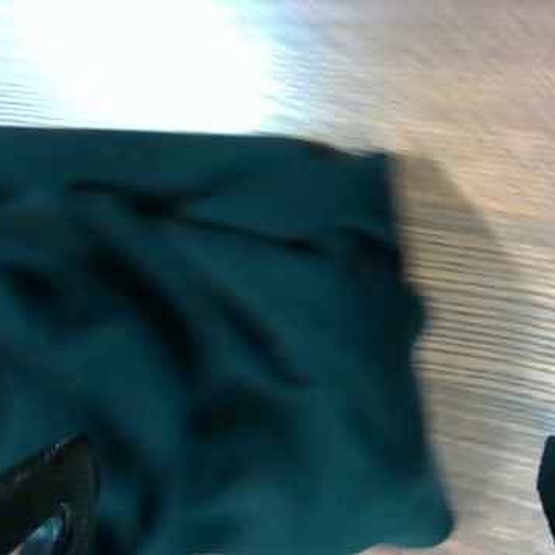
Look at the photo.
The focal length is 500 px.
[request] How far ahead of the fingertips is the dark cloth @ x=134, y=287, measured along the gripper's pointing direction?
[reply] 96 mm
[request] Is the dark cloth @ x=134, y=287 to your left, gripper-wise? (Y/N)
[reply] Y
